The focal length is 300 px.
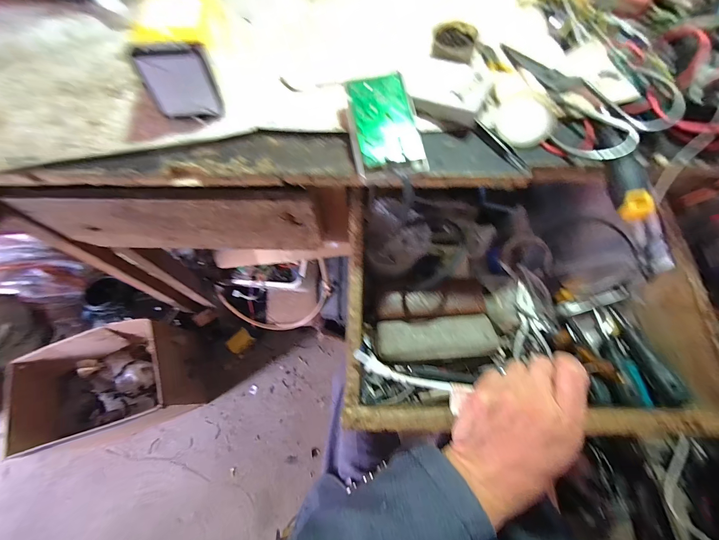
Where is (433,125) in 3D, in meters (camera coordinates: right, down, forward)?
(0.078, -0.153, 0.322)

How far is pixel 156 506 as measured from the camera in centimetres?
86.2

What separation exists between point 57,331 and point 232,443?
2.370 ft

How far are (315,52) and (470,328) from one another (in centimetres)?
39.3

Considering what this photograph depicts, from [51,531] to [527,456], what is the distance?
126.5 centimetres

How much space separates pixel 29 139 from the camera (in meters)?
0.328

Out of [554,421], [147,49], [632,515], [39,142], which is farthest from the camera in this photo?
[632,515]

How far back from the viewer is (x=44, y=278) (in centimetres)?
93.6

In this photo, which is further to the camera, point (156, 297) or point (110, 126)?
point (156, 297)

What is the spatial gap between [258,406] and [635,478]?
3.181 ft

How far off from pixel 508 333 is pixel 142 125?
1.668 ft

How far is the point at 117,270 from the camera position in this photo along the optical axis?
2.374 feet

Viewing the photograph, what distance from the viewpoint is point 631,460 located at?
0.656 meters

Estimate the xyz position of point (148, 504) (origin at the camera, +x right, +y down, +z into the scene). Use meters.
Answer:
(-0.599, 0.665, 0.859)

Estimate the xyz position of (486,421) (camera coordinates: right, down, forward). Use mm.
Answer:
(110, 131, 262)

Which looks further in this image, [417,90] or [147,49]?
[417,90]

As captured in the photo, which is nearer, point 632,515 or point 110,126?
point 110,126

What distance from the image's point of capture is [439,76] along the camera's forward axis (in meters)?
0.332

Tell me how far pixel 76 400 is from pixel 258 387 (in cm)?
48.8

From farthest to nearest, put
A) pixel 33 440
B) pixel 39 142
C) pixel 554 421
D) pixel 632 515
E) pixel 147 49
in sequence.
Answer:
pixel 33 440, pixel 632 515, pixel 39 142, pixel 147 49, pixel 554 421

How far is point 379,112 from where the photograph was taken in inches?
11.57

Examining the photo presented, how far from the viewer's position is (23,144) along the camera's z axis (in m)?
0.326

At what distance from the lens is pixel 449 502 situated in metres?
0.242
